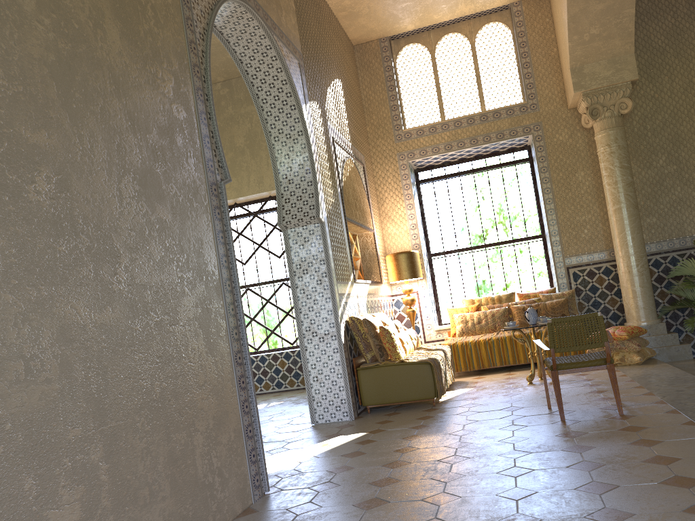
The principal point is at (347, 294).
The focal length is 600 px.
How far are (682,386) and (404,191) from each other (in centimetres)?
770

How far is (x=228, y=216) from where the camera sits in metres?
5.99

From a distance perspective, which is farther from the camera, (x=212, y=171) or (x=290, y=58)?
(x=290, y=58)

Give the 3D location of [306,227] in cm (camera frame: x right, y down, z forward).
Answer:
(-64, -104, 942)

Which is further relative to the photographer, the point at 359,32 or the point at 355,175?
the point at 359,32

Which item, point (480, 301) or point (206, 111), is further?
point (480, 301)

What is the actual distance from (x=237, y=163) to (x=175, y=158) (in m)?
10.2

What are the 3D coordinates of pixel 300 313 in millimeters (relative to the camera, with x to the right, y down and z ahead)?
(-742, 299, 9450)

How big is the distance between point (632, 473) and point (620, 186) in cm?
866

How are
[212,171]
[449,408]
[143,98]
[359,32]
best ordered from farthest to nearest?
[359,32] > [449,408] > [212,171] > [143,98]

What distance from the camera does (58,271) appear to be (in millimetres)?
3628

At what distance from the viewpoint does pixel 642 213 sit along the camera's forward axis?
1278 cm

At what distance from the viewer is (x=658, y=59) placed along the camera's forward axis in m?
12.7

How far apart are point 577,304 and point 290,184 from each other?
7.22 meters

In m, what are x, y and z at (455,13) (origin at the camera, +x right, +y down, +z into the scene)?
(2.44, -6.33, 13.53)

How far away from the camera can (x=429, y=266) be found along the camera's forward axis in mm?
14832

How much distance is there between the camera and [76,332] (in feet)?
12.1

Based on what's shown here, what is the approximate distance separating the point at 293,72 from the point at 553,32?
714cm

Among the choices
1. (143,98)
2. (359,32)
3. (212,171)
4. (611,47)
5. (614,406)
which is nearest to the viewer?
(143,98)

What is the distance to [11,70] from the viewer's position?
3514 mm

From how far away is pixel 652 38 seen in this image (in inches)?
501

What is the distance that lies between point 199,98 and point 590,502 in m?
4.91

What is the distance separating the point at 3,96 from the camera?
3422mm
